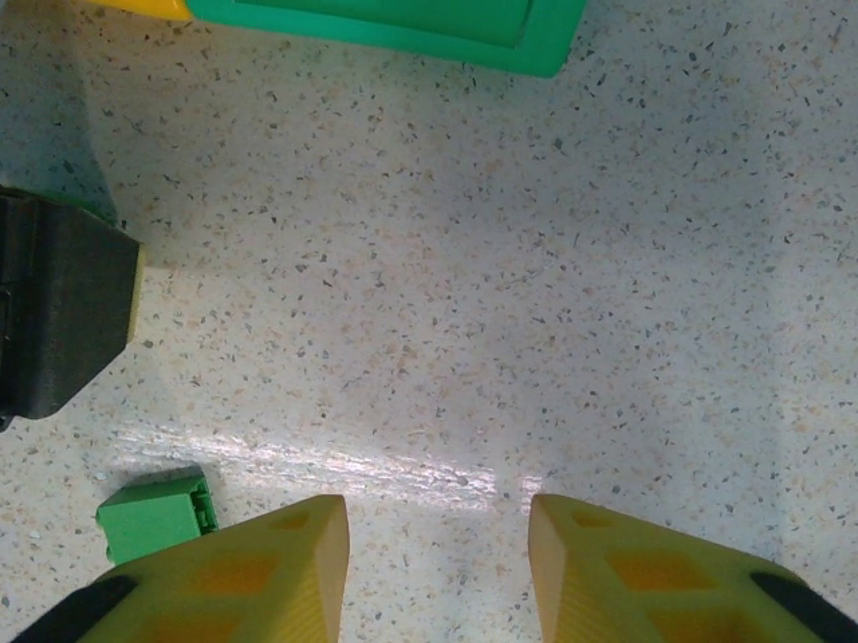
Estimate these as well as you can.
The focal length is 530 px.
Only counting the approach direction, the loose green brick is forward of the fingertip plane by 8.5 cm.
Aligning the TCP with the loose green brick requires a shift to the left.
